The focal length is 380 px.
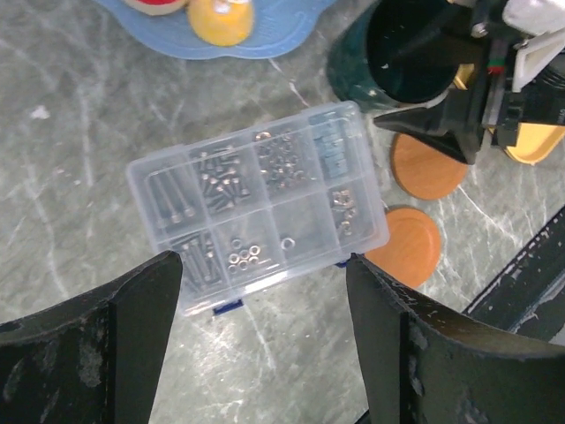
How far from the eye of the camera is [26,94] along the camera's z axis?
303 mm

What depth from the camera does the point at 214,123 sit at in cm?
34.4

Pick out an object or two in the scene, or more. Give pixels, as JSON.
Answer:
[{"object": "clear compartment box", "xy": [257, 203]}]

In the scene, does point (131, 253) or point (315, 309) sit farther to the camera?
point (315, 309)

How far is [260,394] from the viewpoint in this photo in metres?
0.385

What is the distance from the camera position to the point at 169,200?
303 mm

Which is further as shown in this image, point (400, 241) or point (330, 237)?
point (400, 241)

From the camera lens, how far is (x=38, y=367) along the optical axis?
60 mm

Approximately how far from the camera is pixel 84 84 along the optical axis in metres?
0.313

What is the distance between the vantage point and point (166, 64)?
328 mm

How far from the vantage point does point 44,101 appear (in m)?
0.306

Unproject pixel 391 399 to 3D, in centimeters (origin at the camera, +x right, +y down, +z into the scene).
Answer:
(2.6, 4.5, 9.1)

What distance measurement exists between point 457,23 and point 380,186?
18.1 cm

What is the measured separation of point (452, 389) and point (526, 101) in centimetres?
19.0

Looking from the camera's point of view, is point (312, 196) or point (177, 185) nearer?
point (177, 185)

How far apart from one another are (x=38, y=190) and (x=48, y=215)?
0.074 feet

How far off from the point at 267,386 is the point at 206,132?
10.19 inches

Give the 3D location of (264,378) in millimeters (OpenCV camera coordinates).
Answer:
(-18, 169, 384)
